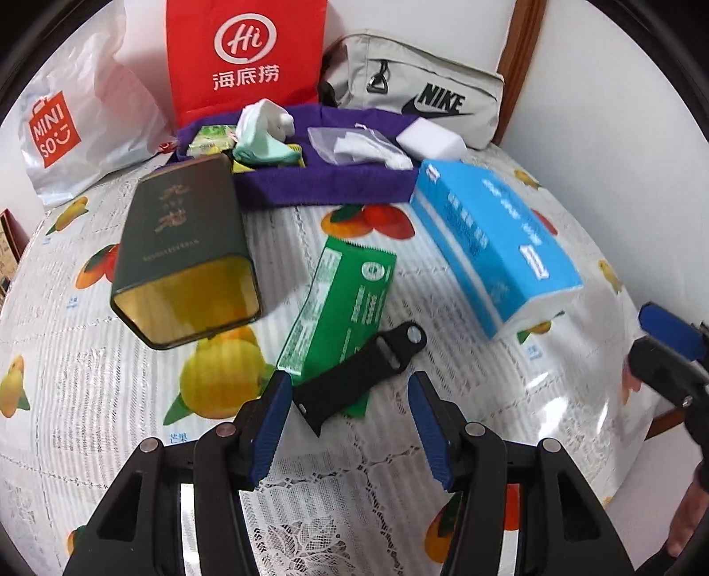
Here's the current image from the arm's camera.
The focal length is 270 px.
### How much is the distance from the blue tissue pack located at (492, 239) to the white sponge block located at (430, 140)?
0.188 meters.

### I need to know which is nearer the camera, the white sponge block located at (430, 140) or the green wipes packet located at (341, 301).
The green wipes packet.

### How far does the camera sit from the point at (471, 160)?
0.366 meters.

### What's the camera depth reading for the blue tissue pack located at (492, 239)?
0.160 meters.

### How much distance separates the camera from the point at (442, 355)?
0.168 meters.

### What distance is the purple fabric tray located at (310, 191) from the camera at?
0.219 meters.

